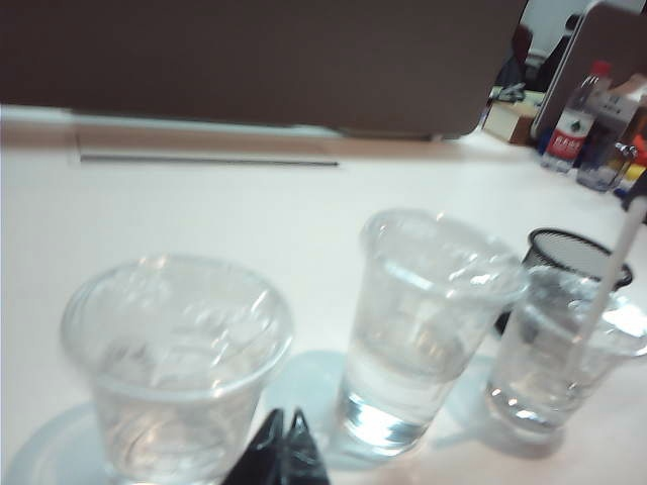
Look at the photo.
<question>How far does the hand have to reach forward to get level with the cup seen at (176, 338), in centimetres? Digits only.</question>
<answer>8.5</answer>
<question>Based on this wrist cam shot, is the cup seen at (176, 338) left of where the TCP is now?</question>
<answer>Yes</answer>
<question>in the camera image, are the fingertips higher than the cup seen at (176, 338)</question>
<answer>No</answer>
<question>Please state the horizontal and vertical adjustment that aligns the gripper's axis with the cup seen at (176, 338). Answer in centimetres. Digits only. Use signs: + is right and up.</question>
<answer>-5.7, -5.0</answer>
